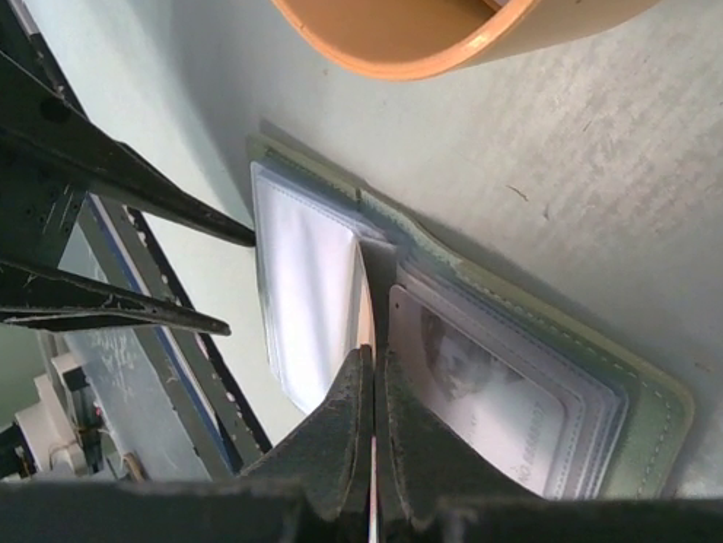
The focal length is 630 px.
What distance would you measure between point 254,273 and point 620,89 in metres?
0.18

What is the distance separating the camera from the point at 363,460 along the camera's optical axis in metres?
0.08

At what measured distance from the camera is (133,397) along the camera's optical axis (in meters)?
0.57

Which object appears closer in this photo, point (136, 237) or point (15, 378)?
point (136, 237)

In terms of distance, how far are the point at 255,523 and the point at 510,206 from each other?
0.11 metres

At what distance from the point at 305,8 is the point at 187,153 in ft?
0.63

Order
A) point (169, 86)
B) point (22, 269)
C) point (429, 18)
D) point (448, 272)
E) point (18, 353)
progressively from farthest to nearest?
point (18, 353) > point (169, 86) > point (22, 269) > point (448, 272) > point (429, 18)

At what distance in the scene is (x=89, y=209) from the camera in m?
0.46

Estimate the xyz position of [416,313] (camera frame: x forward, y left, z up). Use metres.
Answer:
(0.165, -0.014, -0.011)

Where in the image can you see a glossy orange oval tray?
[443, 41]

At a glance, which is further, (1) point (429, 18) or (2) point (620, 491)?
(2) point (620, 491)

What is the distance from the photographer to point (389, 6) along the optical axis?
10.1 centimetres

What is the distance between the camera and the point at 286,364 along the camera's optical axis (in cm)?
24.0

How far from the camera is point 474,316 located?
15.0cm

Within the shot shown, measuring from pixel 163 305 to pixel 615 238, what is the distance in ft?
0.51

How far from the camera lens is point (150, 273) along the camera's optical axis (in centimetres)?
38.6

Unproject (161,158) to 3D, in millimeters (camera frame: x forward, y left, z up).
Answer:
(307, 96, 54)

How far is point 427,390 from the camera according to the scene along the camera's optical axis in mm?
168
